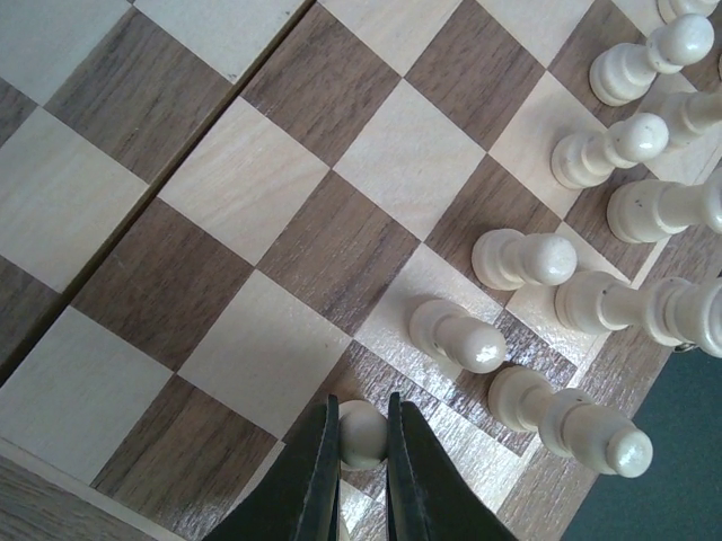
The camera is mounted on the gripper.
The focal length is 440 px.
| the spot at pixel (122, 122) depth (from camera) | 10 centimetres |
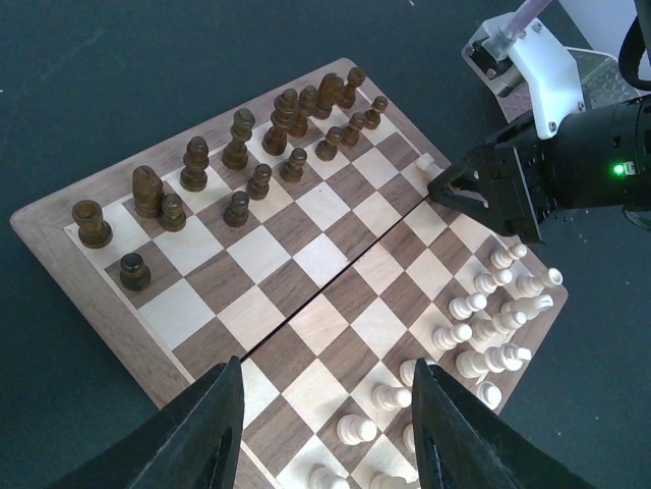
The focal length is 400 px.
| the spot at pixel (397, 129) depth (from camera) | 34 centimetres |
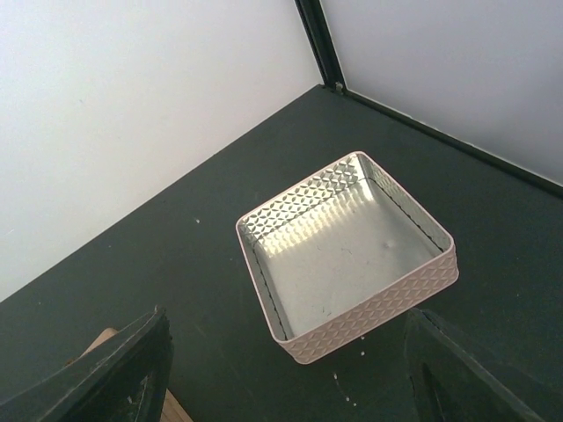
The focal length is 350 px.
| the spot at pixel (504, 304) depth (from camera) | 28 centimetres |
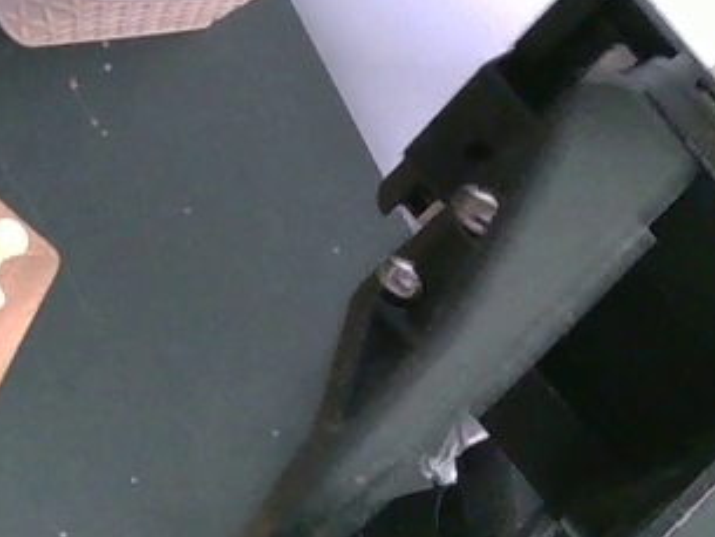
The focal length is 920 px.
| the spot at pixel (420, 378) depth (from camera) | 10 centimetres |
